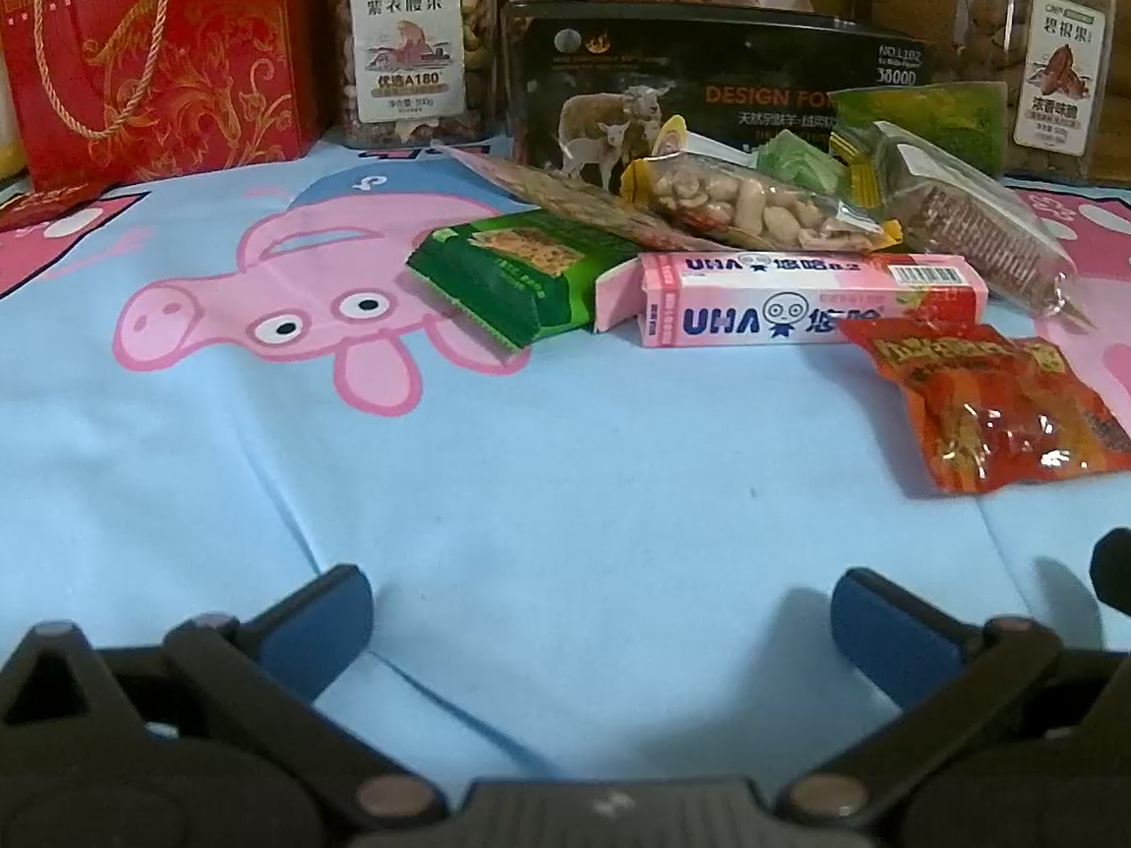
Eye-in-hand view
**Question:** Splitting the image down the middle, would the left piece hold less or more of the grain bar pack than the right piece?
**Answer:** Less

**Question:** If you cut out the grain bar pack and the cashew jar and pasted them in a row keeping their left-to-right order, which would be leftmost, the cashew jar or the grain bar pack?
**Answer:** The cashew jar

